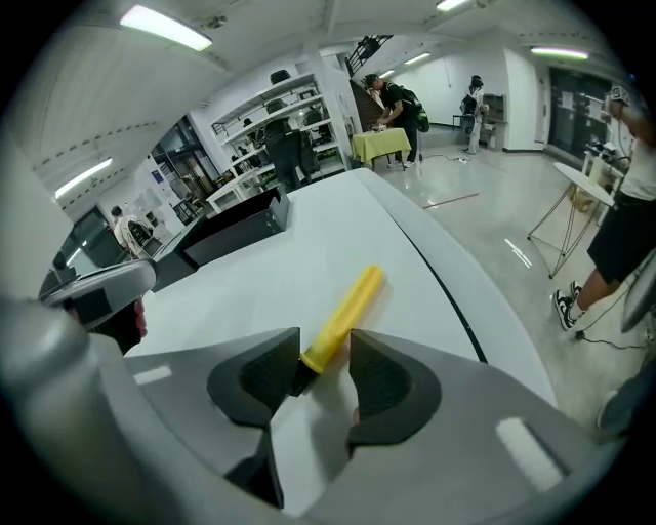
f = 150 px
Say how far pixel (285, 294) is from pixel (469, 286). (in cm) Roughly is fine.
18 centimeters.
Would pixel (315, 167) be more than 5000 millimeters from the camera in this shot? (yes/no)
No.
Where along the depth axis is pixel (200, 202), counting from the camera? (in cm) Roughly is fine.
424 centimeters.
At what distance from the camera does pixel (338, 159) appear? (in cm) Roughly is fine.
294 centimeters.
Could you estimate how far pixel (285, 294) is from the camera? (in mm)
165 millimeters.
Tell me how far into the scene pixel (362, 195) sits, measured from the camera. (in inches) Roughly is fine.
10 inches.
